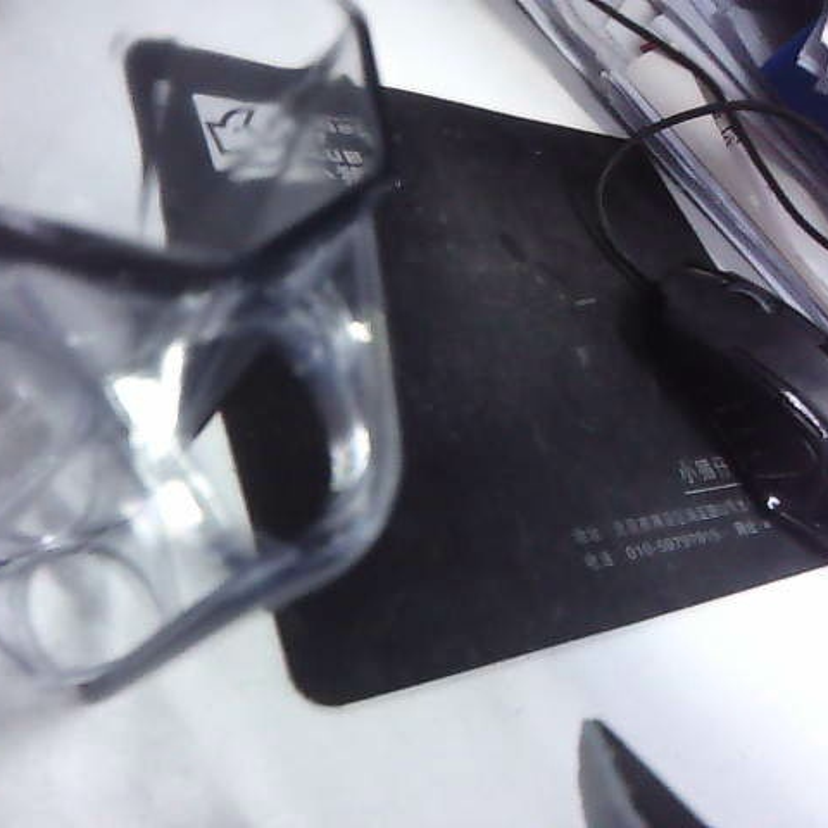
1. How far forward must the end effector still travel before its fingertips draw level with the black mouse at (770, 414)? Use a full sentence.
Measured along the approach axis, the fingertips are short of the black mouse at (770, 414) by 16.7cm.
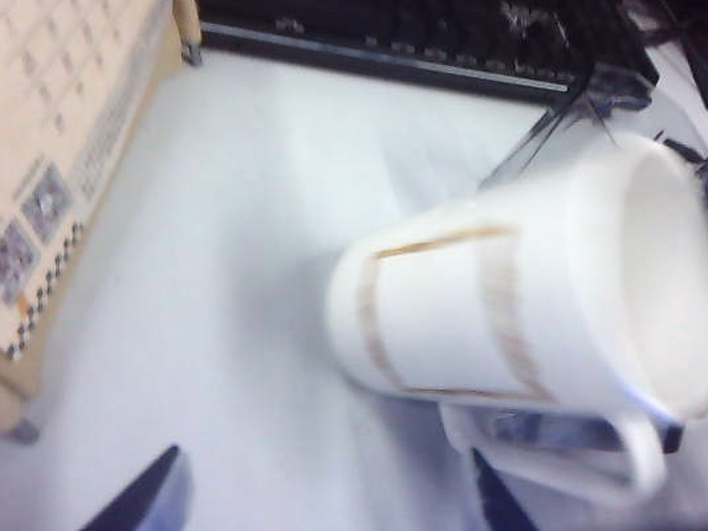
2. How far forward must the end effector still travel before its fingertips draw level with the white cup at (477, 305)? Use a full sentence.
Measured along the approach axis, the fingertips are short of the white cup at (477, 305) by 6.3cm.
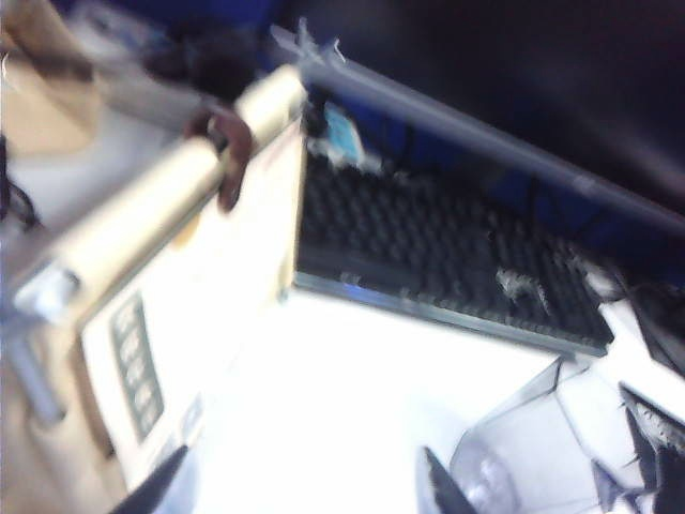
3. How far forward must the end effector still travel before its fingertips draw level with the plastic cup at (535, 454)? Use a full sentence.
Measured along the approach axis, the fingertips are short of the plastic cup at (535, 454) by 12.4cm.
